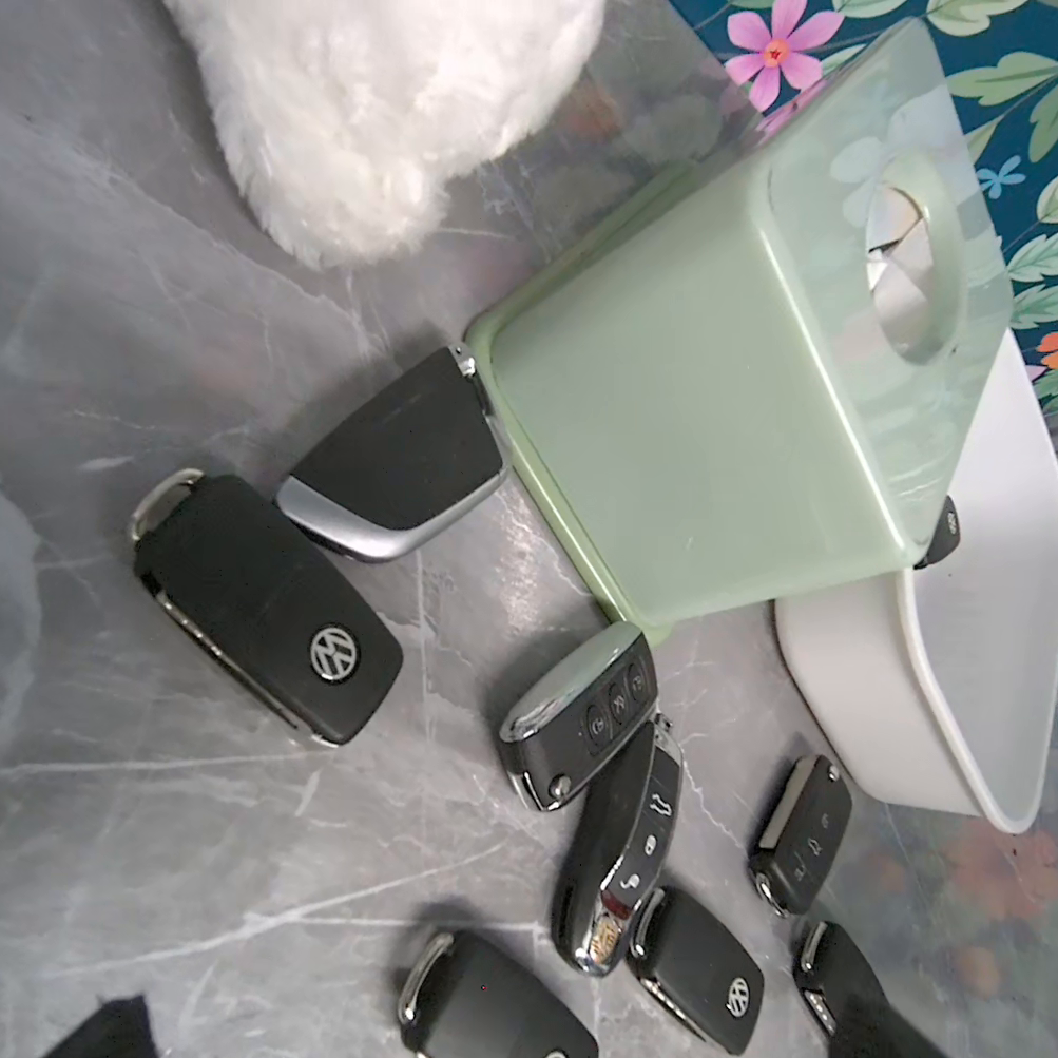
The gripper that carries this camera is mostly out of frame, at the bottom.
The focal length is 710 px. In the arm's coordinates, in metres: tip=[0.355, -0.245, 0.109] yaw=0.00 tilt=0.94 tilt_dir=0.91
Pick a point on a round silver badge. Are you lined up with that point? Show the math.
Round silver badge: at (332, 648)
Going straight down, the gripper lands at: (251, 936)
Error right in the picture ~ 0.007 m
Error up in the picture ~ 0.063 m
Picture right, in the arm's axes = (cos(yaw), sin(yaw)) = (cos(0.00), sin(0.00)) = (1.000, 0.000)
Picture up, in the arm's axes = (-sin(yaw), cos(yaw)) = (0.000, 1.000)
Move = error right * picture right + error up * picture up = 0.007 * (1.000, 0.000) + 0.063 * (0.000, 1.000) = (0.007, 0.063) m
New position = tip + move = (0.355, -0.245) + (0.007, 0.063) = (0.362, -0.182) m
Distance to move = sqrt(0.007**2 + 0.063**2) = 0.063 m
Lined up (within 0.02 m)? 0.063 >= 0.02, so no
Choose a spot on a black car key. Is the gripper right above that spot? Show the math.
Black car key: at (234, 573)
Going straight down, the gripper lands at: (251, 936)
Error right in the picture ~ -0.016 m
Error up in the picture ~ 0.076 m
Picture right, in the arm's axes = (cos(yaw), sin(yaw)) = (cos(0.00), sin(0.00)) = (1.000, 0.000)
Picture up, in the arm's axes = (-sin(yaw), cos(yaw)) = (0.000, 1.000)
Move = error right * picture right + error up * picture up = -0.016 * (1.000, 0.000) + 0.076 * (0.000, 1.000) = (-0.016, 0.076) m
New position = tip + move = (0.355, -0.245) + (-0.016, 0.076) = (0.339, -0.169) m
Distance to move = sqrt((-0.016)**2 + 0.076**2) = 0.078 m
Lined up (within 0.02 m)? 0.078 >= 0.02, so no
